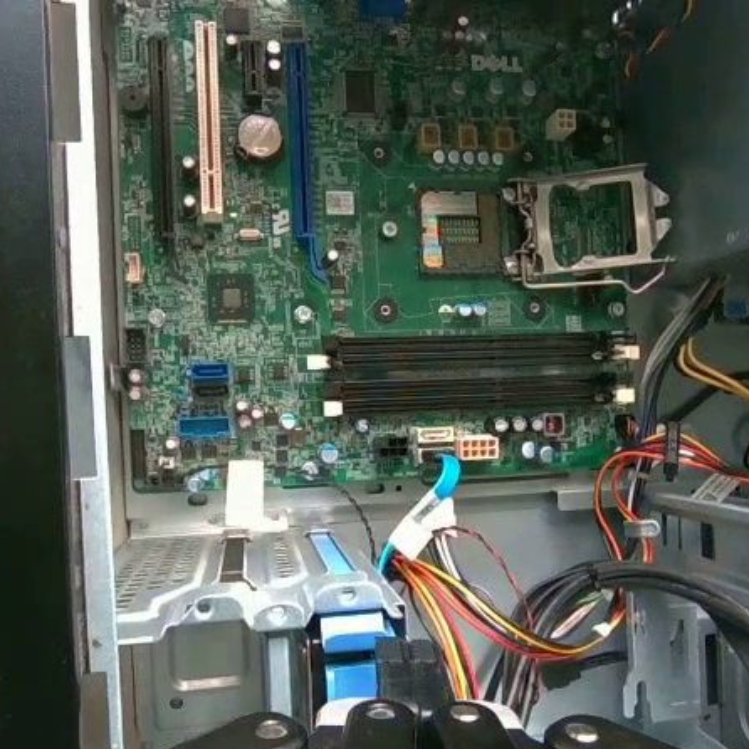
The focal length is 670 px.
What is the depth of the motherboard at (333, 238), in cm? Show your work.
Real size ≈ 19.2 cm
Edges: (121, 246), (535, 232)
Size in the image = √((535 − 121)² + (246 − 232)²) = 414 px
Depth = focal length × real size / size in the image = 670 × 19.2 / 414 = 31.1 cm
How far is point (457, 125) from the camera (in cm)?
31.8
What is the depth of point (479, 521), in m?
0.33
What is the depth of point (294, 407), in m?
0.30
